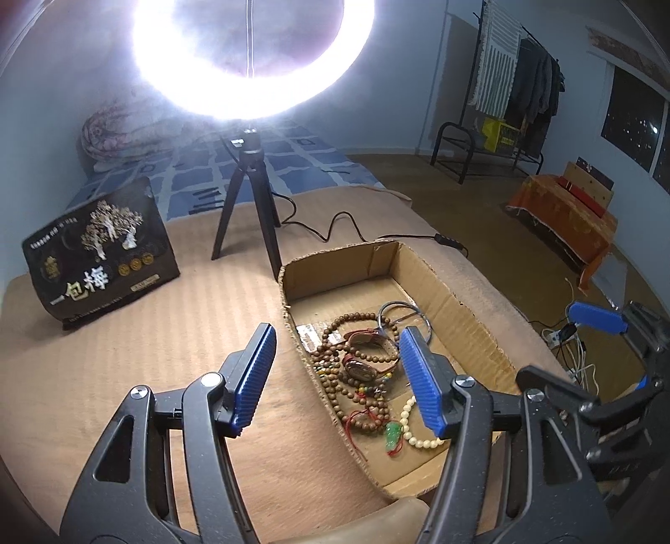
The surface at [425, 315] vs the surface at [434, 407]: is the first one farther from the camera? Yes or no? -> yes
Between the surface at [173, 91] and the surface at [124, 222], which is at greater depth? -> the surface at [124, 222]
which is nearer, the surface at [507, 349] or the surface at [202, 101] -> the surface at [202, 101]
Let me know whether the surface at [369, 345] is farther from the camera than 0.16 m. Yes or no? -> yes
